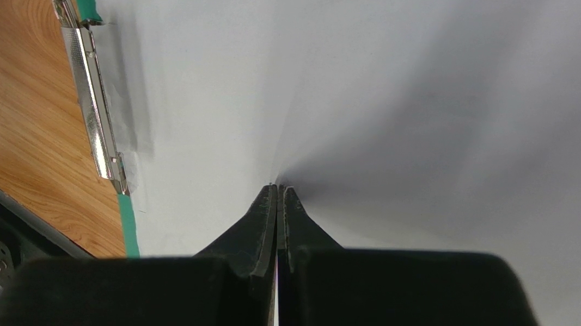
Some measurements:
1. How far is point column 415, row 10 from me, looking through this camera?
0.10 m from the camera.
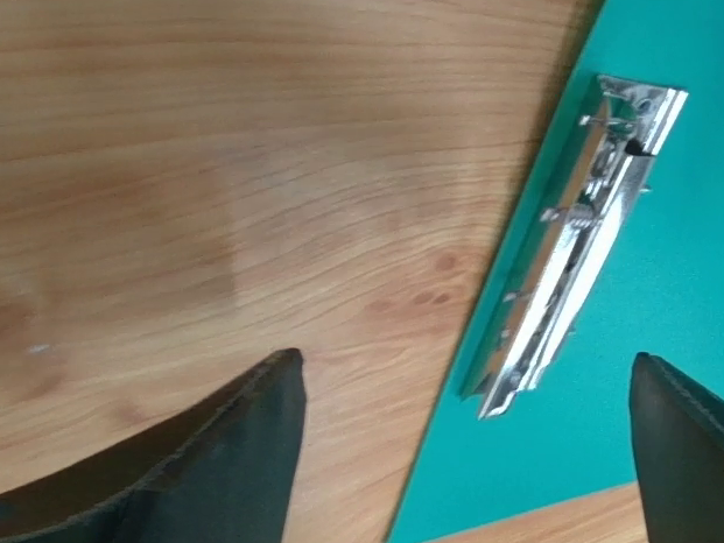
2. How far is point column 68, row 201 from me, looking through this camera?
0.14 m from the camera.
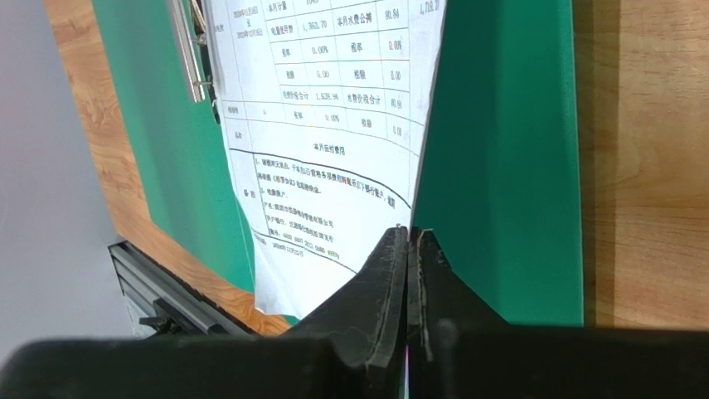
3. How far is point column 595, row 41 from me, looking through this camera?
0.13 m from the camera.
